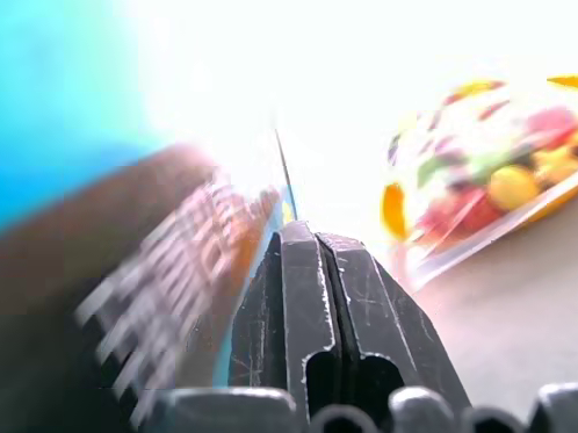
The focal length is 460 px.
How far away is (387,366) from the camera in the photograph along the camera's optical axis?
0.060 metres

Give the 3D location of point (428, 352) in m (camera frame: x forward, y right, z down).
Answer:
(0.063, 0.019, 0.019)

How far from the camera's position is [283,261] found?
74mm

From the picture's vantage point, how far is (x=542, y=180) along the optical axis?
225 mm

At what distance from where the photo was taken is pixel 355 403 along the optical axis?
0.063 metres

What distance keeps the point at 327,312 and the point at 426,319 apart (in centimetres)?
1.5

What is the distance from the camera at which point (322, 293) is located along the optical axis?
6.8cm

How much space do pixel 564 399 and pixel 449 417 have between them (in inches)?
0.47

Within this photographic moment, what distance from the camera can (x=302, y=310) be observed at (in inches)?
2.56

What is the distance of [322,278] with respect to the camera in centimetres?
7.1

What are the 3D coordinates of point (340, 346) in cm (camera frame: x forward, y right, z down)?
(6.4, 0.7, 1.8)

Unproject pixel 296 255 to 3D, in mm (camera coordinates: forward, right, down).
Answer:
(75, 1, 6)

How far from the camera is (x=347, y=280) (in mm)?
72

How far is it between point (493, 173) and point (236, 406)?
224 millimetres

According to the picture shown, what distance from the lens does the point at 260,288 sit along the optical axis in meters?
0.073

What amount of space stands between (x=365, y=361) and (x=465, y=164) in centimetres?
21.9
